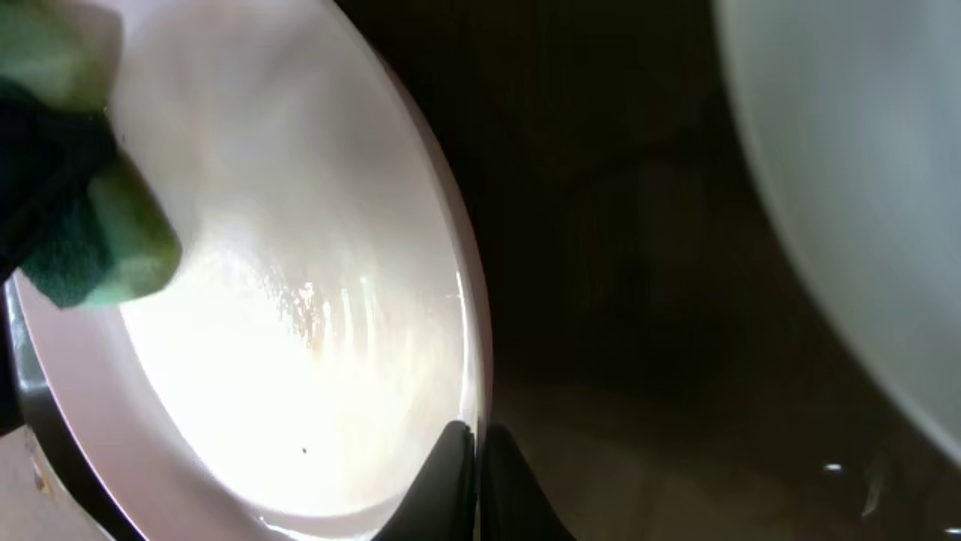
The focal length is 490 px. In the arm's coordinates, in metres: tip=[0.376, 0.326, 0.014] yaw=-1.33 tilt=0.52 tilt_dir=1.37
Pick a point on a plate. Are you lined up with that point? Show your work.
Plate: at (301, 301)
Spot straight below the gripper: (510, 409)
Error right in the image ≈ -0.059 m
Error up in the image ≈ 0.019 m
Image right, in the arm's axes = (cos(yaw), sin(yaw)) = (cos(-1.33), sin(-1.33)) = (0.238, -0.971)
Image up, in the arm's axes = (-sin(yaw), cos(yaw)) = (0.971, 0.238)
Move = error right · image right + error up · image up = -0.059 · (0.238, -0.971) + 0.019 · (0.971, 0.238) = (0.004, 0.062) m
Goal = tip + move = (0.376, 0.326) + (0.004, 0.062) = (0.380, 0.388) m
Distance to move = √(0.004² + 0.062²) = 0.062 m
Lined up (within 0.02 m)? 0.062 ≥ 0.02, so no
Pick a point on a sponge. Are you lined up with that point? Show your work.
Sponge: at (75, 226)
Spot straight below the gripper: (510, 409)
Error right in the image ≈ -0.135 m
Error up in the image ≈ 0.035 m
Image right, in the arm's axes = (cos(yaw), sin(yaw)) = (cos(-1.33), sin(-1.33)) = (0.238, -0.971)
Image up, in the arm's axes = (-sin(yaw), cos(yaw)) = (0.971, 0.238)
Move = error right · image right + error up · image up = -0.135 · (0.238, -0.971) + 0.035 · (0.971, 0.238) = (0.002, 0.139) m
Goal = tip + move = (0.376, 0.326) + (0.002, 0.139) = (0.378, 0.465) m
Distance to move = √(0.002² + 0.139²) = 0.139 m
Lined up (within 0.02 m)? 0.139 ≥ 0.02, so no
